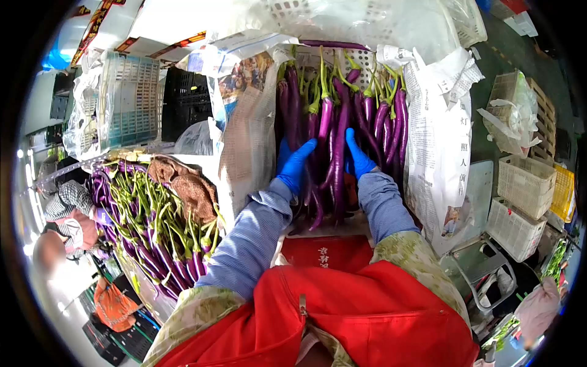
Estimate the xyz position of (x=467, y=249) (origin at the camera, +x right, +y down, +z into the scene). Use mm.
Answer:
(1530, 619, 1151)

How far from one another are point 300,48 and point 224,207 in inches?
19.72

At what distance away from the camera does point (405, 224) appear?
0.34m

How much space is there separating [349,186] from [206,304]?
50.8cm

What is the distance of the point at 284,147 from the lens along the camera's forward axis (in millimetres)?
432

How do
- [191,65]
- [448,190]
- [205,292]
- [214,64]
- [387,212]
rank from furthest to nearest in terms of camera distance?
[387,212] → [448,190] → [214,64] → [191,65] → [205,292]

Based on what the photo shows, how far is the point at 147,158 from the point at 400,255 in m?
0.65

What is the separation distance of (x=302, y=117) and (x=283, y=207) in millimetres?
245

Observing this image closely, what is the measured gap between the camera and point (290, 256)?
16.66 inches

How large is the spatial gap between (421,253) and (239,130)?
36.8cm

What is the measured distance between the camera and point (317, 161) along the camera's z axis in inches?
17.90

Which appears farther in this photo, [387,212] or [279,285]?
[387,212]

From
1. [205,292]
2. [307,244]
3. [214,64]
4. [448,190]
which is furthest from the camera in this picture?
[307,244]

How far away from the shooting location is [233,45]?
193 millimetres

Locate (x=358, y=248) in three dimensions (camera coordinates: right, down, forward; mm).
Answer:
(142, 166, 444)

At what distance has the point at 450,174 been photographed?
243mm

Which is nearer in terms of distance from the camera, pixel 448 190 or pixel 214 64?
pixel 214 64

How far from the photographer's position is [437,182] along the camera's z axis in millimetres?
277

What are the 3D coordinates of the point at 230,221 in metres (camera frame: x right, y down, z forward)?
(-0.130, 0.070, 0.317)

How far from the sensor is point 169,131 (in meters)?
0.77

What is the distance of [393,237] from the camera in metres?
0.30

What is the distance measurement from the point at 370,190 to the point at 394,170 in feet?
0.47
